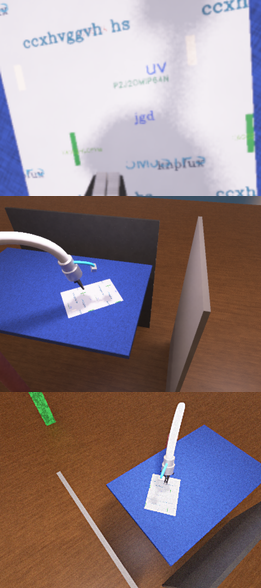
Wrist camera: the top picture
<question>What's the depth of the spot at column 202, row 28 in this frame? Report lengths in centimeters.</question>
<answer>19.0 cm</answer>
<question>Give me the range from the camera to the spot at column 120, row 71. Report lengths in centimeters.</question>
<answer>20.2 cm</answer>
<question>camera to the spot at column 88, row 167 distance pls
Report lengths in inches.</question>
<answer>8.5 in</answer>
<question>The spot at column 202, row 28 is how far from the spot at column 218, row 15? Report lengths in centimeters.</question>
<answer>1.4 cm</answer>
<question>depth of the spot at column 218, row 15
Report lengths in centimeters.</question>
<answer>18.7 cm</answer>
